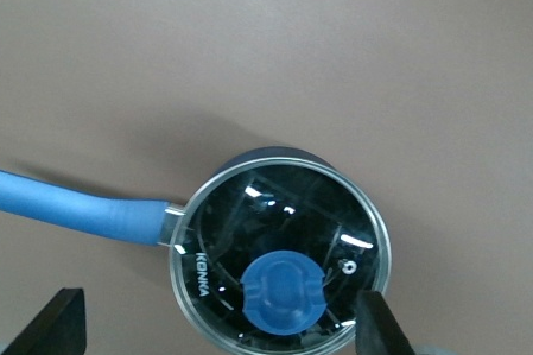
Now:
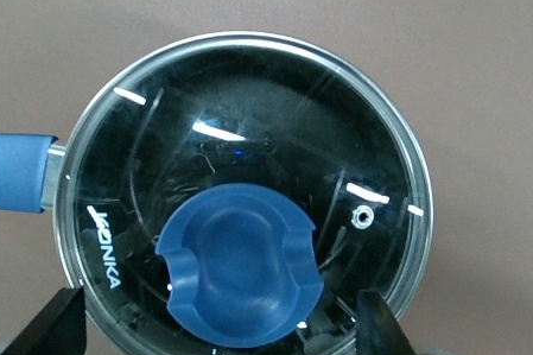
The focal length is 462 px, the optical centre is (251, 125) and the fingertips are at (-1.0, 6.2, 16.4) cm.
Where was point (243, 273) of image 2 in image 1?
[284, 295]
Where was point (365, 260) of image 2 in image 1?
[348, 290]
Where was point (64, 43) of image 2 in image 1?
[163, 128]
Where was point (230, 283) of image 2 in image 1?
[277, 300]
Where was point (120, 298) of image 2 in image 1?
[204, 302]
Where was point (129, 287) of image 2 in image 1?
[209, 296]
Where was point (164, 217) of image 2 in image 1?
[235, 258]
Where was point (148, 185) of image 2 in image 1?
[226, 237]
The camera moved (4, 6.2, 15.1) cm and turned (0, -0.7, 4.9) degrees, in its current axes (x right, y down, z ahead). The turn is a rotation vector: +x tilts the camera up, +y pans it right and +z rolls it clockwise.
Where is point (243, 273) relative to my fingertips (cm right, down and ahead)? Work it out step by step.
In image 1: (284, 295)
Lens distortion: small
Without the rotation = (284, 295) rotated by (0, 0.7, -4.9) degrees = (304, 292)
Parallax in x = 304 − 243 = 61 px
Pixels from centre = 304 − 251 = 53 px
Depth = (focal length × move right − pixels from centre × move ahead) / parallax = (462 × 4 − 53 × 15.1) / 61 = (1848 − 800.3) / 61 = 1047.7 / 61 = 17.2 cm
Right of the camera = (x − centre x) × depth / focal length = (243 − 251) × 17.2 / 462 = -0.3 cm
Down from the camera = (y − centre y) × depth / focal length = (273 − 125) × 17.2 / 462 = 5.5 cm
Offset = (right, down, depth) − fingertips = (-0.3, 5.5, 17.2) − (-1.0, 6.2, 16.4) = (0.7, -0.7, 0.8) cm
Between the fingers? maybe
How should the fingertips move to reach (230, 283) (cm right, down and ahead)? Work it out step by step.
In image 1: (277, 300)
Lens distortion: small
Without the rotation = (277, 300) rotated by (0, 0.7, -4.9) degrees = (298, 297)
Parallax in x = 298 − 230 = 68 px
Pixels from centre = 298 − 251 = 47 px
Depth = (focal length × move right − pixels from centre × move ahead) / parallax = (462 × 4 − 47 × 15.1) / 68 = (1848 − 709.7) / 68 = 1138.3 / 68 = 16.7 cm
Right of the camera = (x − centre x) × depth / focal length = (230 − 251) × 16.7 / 462 = -0.8 cm
Down from the camera = (y − centre y) × depth / focal length = (283 − 125) × 16.7 / 462 = 5.7 cm
Offset = (right, down, depth) − fingertips = (-0.8, 5.7, 16.7) − (-1.0, 6.2, 16.4) = (0.2, -0.5, 0.3) cm
Between the fingers? yes
